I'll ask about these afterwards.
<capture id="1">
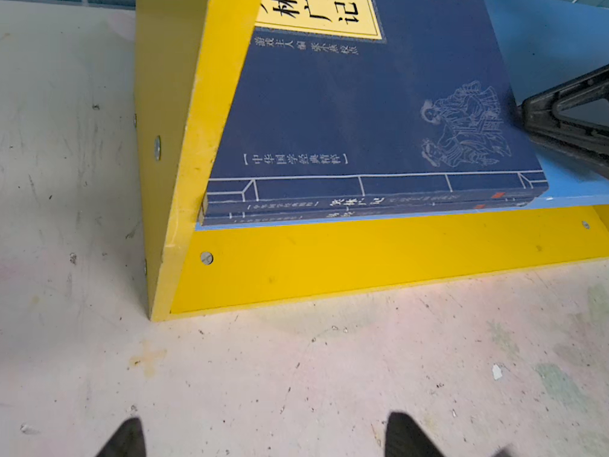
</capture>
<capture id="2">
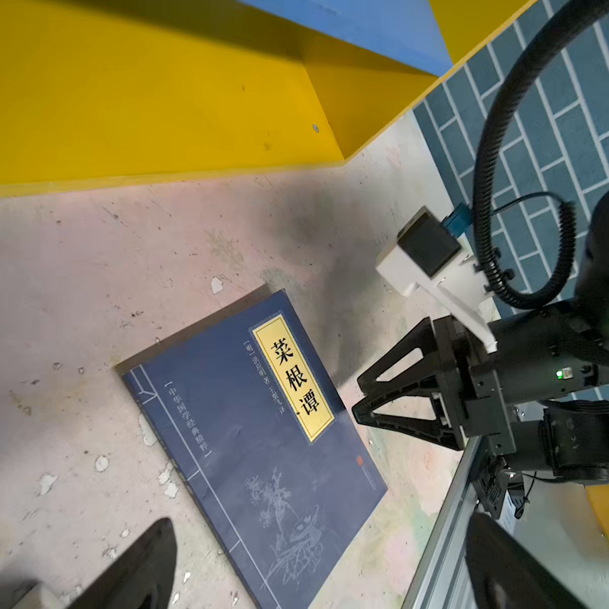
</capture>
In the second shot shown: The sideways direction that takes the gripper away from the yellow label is right.
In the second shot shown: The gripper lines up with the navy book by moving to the left.
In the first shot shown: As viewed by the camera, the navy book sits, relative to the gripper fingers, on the right.
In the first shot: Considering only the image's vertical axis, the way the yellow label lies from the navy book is up.
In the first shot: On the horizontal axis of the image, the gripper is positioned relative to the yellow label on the left.
